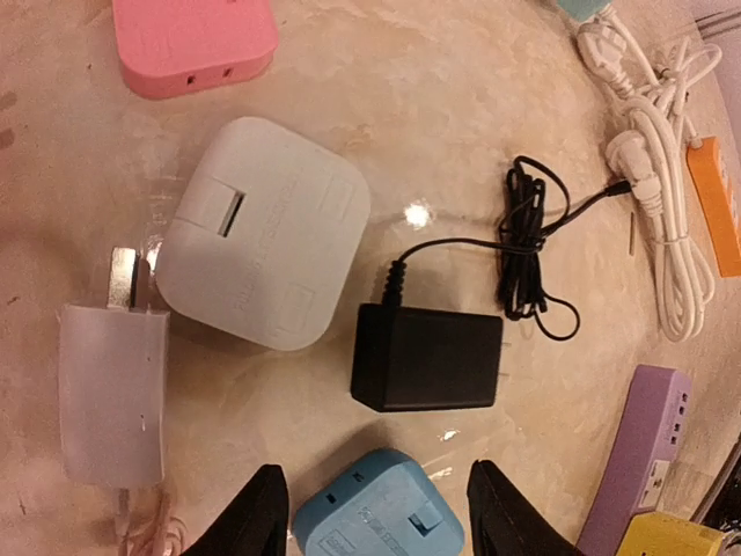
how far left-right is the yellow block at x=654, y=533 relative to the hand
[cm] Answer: Right by 16.6 centimeters.
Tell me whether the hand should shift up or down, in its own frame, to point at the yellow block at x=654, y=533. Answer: Down.
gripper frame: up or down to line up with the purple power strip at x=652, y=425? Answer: Down.
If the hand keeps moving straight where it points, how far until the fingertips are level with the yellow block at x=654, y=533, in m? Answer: 0.021 meters.
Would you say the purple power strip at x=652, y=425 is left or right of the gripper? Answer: Right.
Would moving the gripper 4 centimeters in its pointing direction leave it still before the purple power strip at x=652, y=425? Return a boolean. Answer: True
